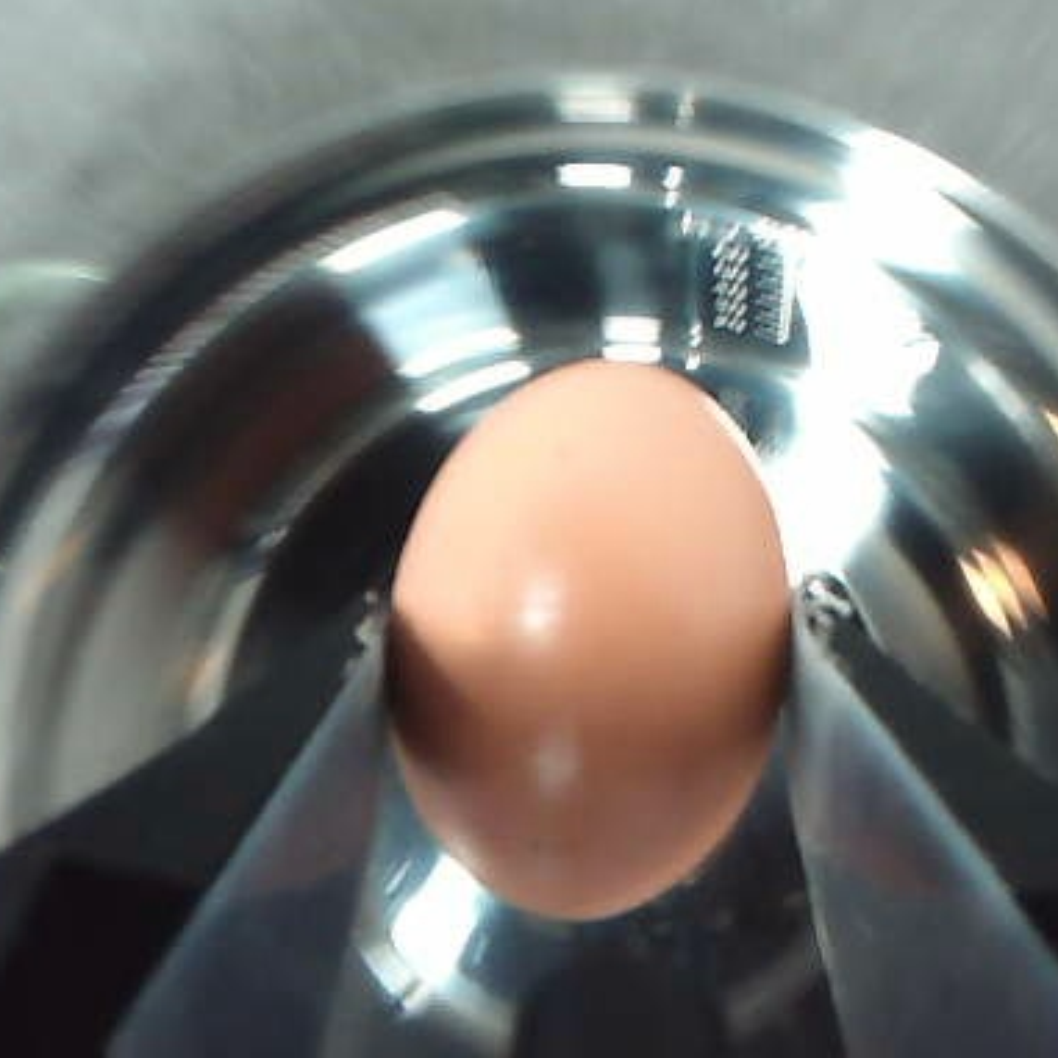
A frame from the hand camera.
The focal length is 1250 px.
- From the image, estimate how long the egg really is. A rough figure will do. Say it as you would aloud.
- fifty-four millimetres
- is the egg over 86 millimetres wide
- nope
